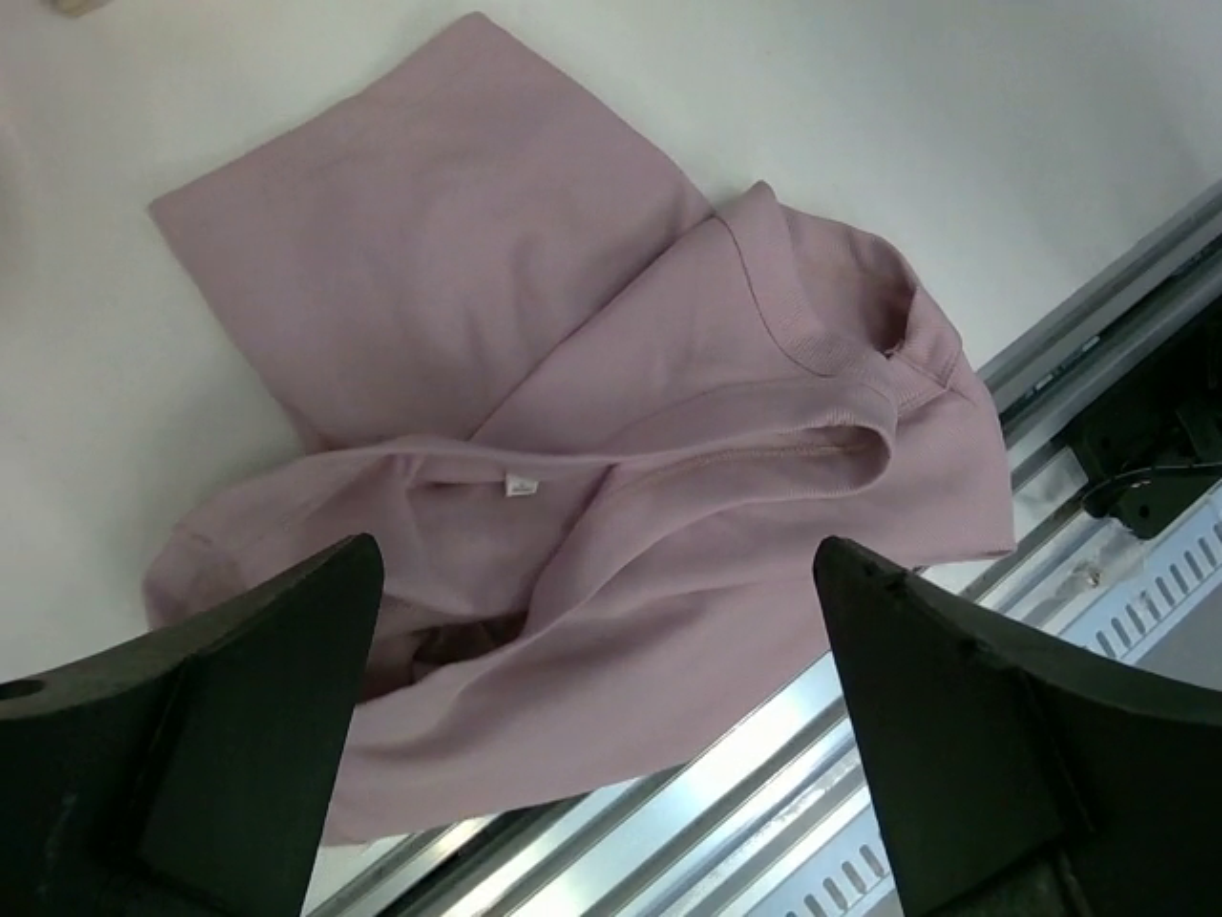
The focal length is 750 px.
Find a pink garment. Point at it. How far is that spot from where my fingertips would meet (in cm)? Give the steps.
Where the fingertips would meet: at (604, 562), depth ~ 14.9 cm
Pink garment: at (485, 297), depth ~ 29.3 cm
Ahead = object depth - fingertip depth = 29.3 - 14.9 = 14.4 cm
Right of the fingertips ~ -4.8 cm
Down from the fingertips ~ -8.6 cm
Distance = sqrt(ahead**2 + right**2 + down**2) = sqrt(14.4**2 + (-4.8)**2 + (-8.6)**2) = 17.4 cm
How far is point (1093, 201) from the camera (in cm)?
36.0
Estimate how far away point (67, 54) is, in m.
0.26
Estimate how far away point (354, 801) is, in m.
0.27
